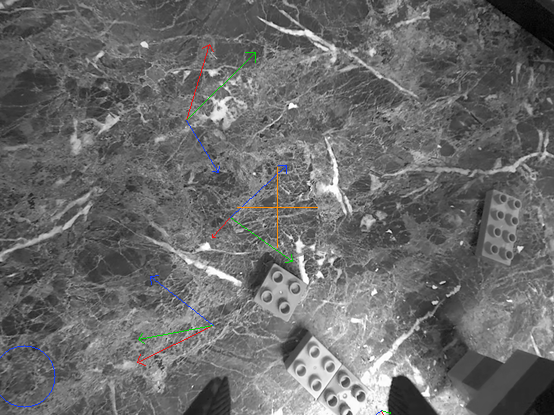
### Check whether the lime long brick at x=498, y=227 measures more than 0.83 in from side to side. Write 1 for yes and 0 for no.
1

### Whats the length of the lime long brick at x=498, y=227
approximately 2.5 in

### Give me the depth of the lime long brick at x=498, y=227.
approximately 11.0 in

